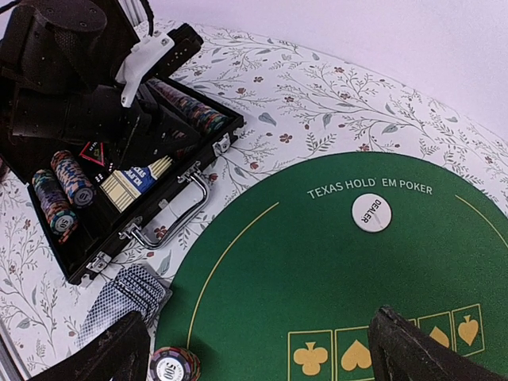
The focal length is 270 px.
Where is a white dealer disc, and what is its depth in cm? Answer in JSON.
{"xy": [371, 208], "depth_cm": 29.0}
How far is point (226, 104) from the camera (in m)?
0.405
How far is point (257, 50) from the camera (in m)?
0.484
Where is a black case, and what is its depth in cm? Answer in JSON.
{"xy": [96, 238], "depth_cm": 28.4}
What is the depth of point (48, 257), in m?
0.293
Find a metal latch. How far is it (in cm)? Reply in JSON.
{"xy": [221, 146], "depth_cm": 33.0}
